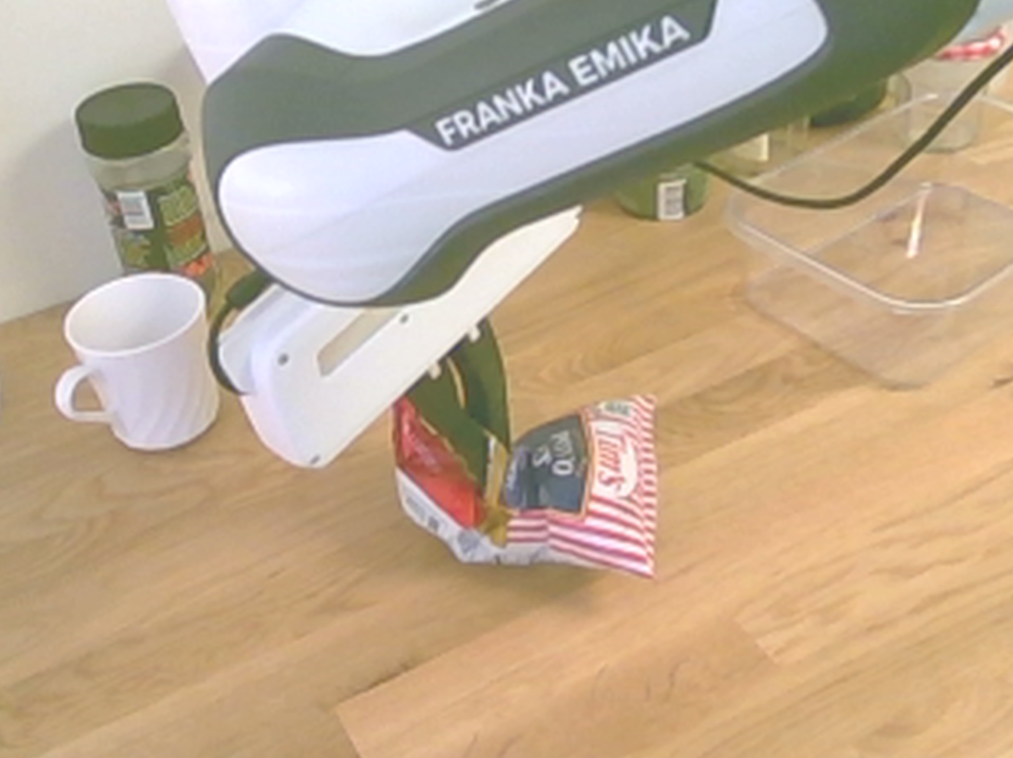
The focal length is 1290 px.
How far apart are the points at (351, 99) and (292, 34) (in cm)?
5.0
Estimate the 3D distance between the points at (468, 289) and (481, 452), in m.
0.101
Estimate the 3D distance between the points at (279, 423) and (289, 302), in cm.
5.4
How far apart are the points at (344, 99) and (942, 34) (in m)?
0.165
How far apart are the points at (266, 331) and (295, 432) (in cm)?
5.1
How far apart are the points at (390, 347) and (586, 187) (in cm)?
25.0
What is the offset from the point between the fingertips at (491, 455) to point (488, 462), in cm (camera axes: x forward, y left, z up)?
-1.7, 0.1, -0.2
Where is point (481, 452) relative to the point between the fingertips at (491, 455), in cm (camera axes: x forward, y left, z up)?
-2.3, 0.5, 0.4
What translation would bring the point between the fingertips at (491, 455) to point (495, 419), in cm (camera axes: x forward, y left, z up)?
-2.2, -0.2, 2.1
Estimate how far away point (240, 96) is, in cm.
39.5
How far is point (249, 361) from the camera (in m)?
0.553
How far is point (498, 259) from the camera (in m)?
0.628
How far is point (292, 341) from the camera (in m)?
0.553
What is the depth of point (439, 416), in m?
0.648
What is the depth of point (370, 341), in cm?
58.6
